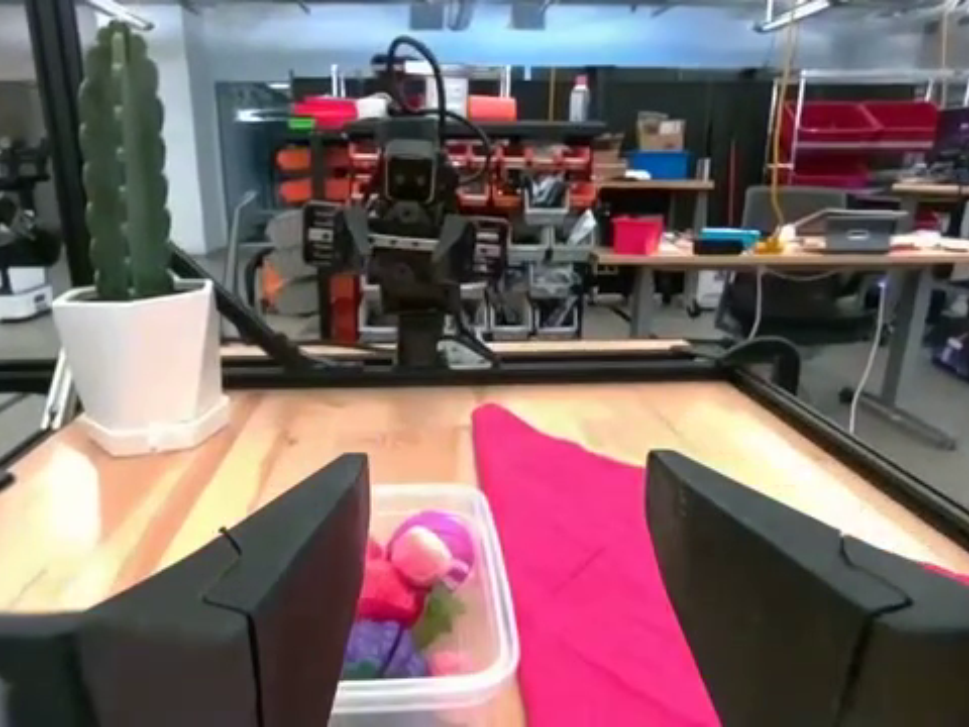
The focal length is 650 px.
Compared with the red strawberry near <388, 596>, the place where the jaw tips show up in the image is higher.
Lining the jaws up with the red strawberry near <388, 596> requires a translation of 1.5 in left and 6.4 in down.
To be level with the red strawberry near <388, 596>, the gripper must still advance 6.5 in.
